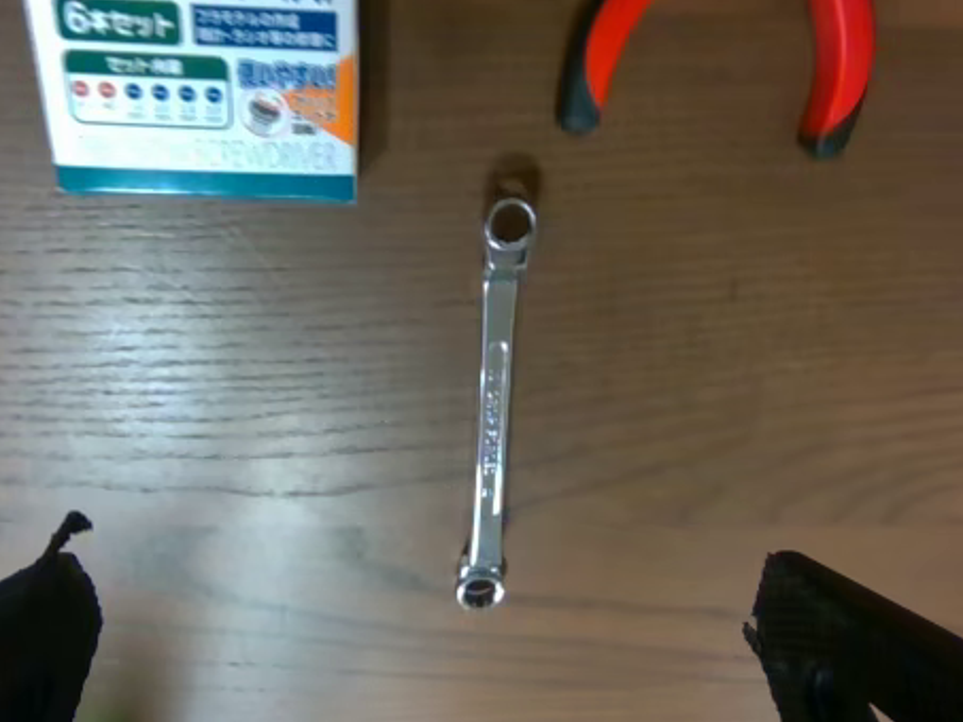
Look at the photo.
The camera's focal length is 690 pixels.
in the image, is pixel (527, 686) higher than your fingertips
No.

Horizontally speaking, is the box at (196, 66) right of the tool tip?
no

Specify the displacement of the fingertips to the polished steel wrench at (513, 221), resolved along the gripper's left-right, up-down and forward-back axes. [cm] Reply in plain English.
Looks like 2.7cm right, 2.4cm up and 12.7cm forward.

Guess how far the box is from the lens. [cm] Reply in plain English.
The box sits about 16.1cm away.

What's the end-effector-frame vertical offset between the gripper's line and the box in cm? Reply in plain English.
Nudge it 6.6cm up.

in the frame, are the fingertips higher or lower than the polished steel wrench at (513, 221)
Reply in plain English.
The fingertips are lower in the frame.

